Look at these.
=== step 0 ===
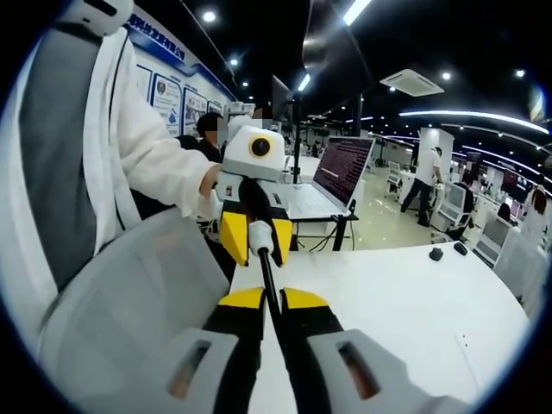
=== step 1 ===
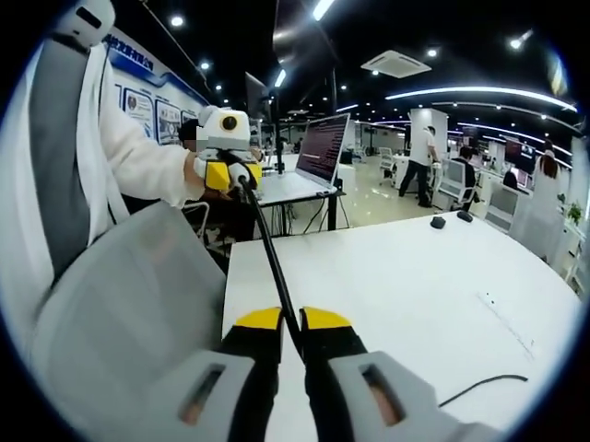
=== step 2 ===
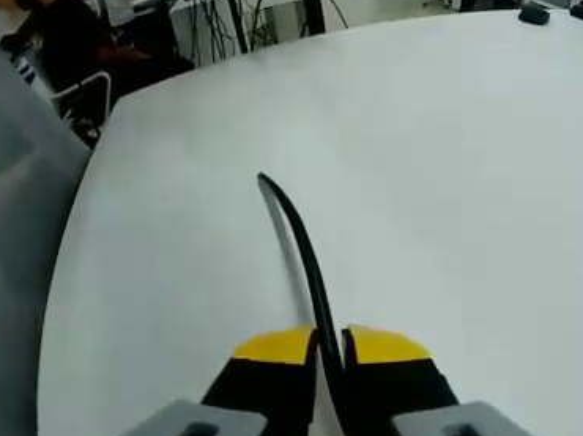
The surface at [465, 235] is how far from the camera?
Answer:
About 16 centimetres
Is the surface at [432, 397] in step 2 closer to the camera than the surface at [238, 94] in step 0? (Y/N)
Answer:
Y
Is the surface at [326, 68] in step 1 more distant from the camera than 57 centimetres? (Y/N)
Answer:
N
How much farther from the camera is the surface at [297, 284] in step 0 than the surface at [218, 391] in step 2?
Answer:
38 centimetres
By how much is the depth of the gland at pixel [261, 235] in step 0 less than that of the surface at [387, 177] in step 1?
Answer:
426 centimetres
